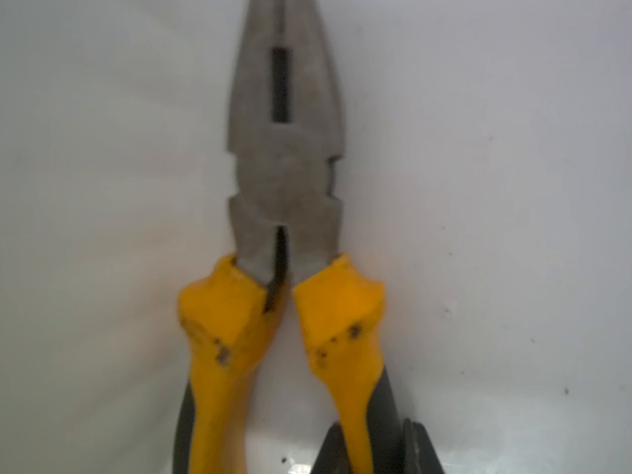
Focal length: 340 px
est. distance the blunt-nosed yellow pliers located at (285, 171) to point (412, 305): 5 cm.
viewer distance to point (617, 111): 7 cm.
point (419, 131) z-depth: 8 cm.
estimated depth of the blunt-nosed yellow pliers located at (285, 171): 7 cm.
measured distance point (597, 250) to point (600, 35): 5 cm.
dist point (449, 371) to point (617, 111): 7 cm.
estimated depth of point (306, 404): 10 cm.
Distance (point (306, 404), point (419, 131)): 8 cm.
